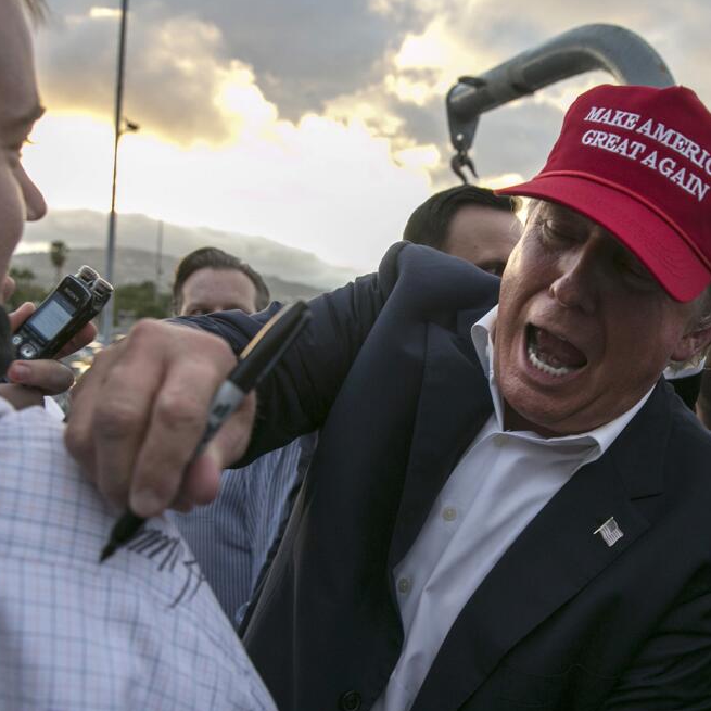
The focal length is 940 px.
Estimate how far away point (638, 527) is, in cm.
71.7
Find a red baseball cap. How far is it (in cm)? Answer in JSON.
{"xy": [659, 182], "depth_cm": 75.4}
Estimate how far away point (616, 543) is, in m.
0.710
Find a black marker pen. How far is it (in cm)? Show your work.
Position in the image: (233, 392)
Endpoints: (103, 561), (303, 301)
Span in the image = √((303 − 103)² + (561 − 301)²) = 328 px
Real span ≈ 14.6 cm
Depth = focal length × real span ÷ span in the image = 940 × 14.6 ÷ 328 = 41.8 cm
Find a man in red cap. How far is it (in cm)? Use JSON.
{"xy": [499, 506], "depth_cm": 73.9}
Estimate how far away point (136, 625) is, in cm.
38.7
